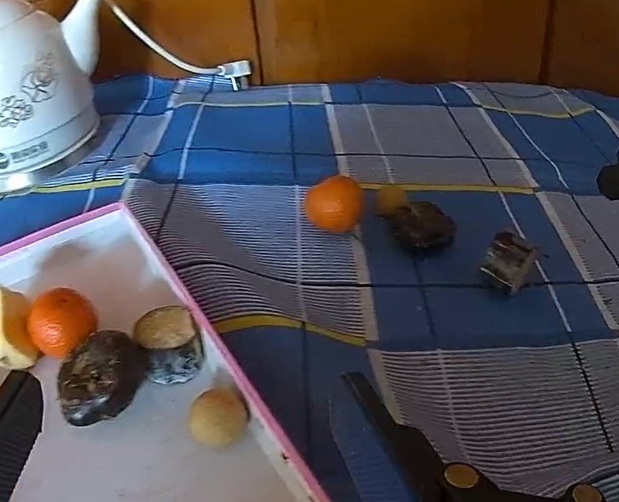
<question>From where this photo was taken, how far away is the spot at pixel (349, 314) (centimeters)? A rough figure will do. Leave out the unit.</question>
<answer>28</answer>
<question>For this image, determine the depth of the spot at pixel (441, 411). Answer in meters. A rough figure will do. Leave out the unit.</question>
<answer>0.23</answer>
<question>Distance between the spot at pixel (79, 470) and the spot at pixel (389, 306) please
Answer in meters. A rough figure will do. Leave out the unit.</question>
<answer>0.19</answer>
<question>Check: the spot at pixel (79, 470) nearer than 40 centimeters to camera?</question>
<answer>yes</answer>
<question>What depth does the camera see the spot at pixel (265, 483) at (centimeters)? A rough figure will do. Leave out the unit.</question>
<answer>19</answer>
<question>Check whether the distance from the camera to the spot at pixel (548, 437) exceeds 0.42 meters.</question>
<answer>no</answer>
